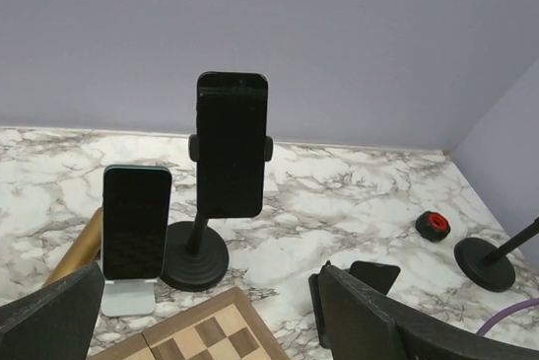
Measured at the fingertips, my distance to the phone stand at (x=196, y=253) is 15.6in.
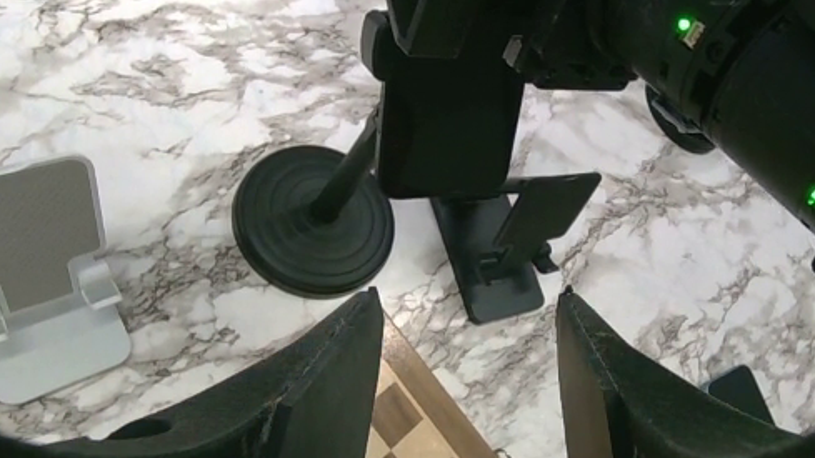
Measured at the fingertips, my distance to the small white holder at (x=37, y=298) is 11.3in.
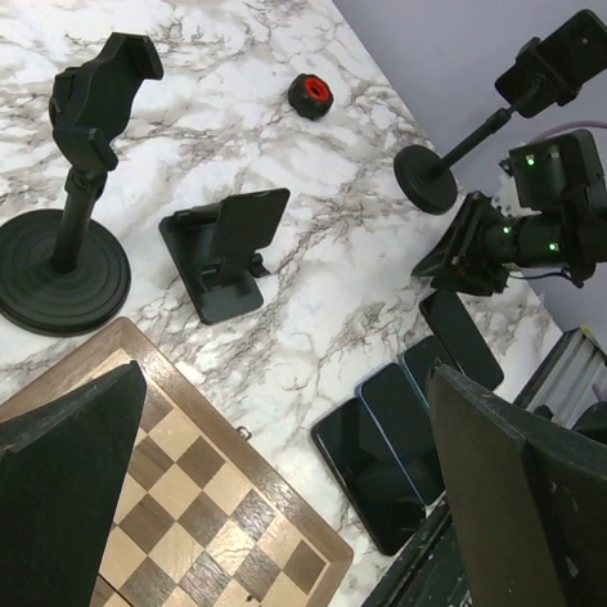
Measured at the fingertips, my distance to the black phone stand at (x=215, y=241) is 11.4in.
